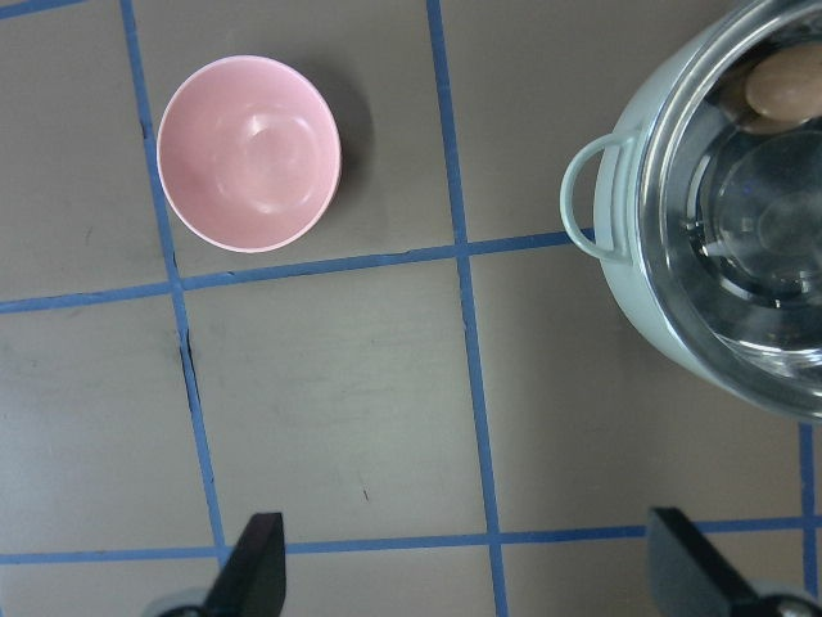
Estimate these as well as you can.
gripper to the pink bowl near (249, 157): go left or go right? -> left
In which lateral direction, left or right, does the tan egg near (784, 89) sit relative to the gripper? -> right
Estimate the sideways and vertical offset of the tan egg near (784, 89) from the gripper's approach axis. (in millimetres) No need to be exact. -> 203mm right and 166mm up
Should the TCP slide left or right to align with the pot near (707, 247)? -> right
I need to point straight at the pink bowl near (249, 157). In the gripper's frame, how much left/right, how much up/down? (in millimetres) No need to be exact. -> 139mm left and 143mm up
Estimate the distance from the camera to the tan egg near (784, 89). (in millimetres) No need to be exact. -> 345mm
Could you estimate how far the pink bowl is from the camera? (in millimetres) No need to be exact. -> 457mm
